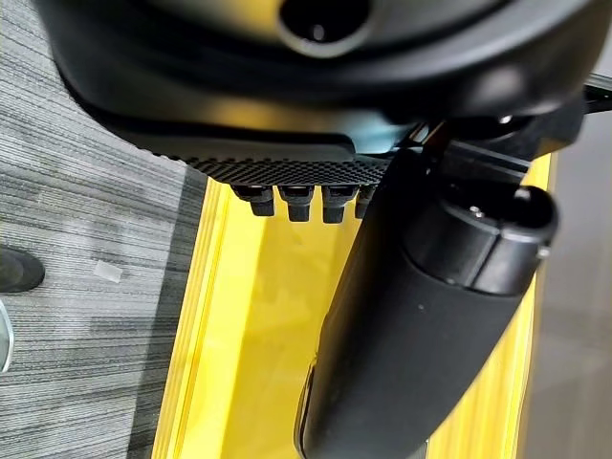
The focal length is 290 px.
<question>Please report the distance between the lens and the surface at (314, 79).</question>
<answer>Looks like 46mm.</answer>
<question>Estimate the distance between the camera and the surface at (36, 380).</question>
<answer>About 485mm from the camera.</answer>
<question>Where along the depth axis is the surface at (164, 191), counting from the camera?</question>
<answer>Around 608mm.</answer>
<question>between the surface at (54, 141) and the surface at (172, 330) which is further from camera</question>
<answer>The surface at (172, 330) is deeper.</answer>
